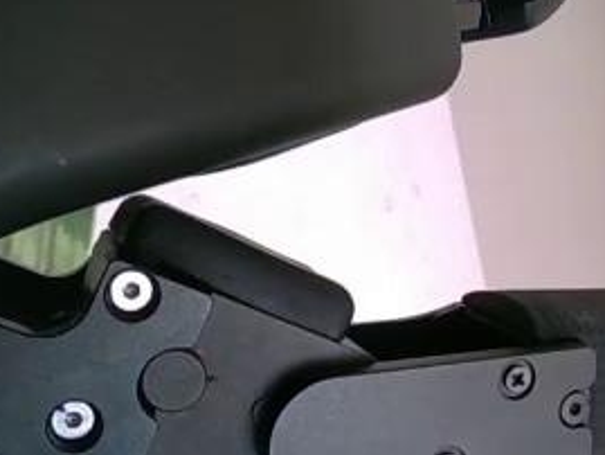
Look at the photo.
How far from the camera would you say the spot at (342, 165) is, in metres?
0.303 m, roughly.
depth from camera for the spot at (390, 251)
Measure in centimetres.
32.5 cm from the camera.
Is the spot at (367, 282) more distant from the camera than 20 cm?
yes
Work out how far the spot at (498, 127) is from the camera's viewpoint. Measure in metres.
It's 0.401 m away.
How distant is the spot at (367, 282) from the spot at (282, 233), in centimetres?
approx 5.2 cm
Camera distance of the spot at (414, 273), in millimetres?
It's about 341 mm away.
